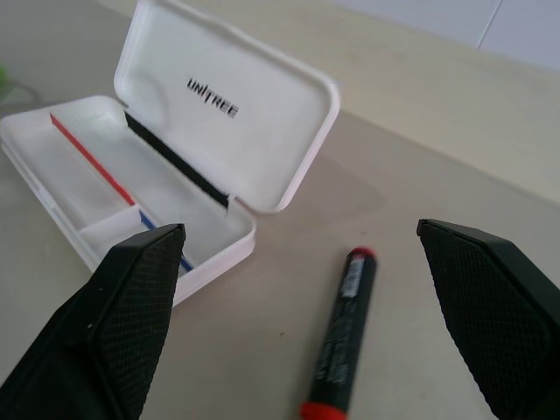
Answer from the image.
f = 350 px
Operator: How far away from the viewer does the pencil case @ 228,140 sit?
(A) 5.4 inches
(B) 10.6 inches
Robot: (B) 10.6 inches
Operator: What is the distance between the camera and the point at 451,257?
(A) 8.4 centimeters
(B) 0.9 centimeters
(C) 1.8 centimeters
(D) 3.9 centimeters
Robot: (A) 8.4 centimeters
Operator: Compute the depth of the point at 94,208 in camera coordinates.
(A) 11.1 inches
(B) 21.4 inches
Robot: (A) 11.1 inches
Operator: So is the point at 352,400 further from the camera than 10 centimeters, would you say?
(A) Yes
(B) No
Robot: (A) Yes
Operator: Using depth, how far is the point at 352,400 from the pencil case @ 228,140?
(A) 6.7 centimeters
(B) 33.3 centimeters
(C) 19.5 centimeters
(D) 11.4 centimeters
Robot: (C) 19.5 centimeters
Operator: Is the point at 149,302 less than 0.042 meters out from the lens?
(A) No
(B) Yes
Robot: (A) No
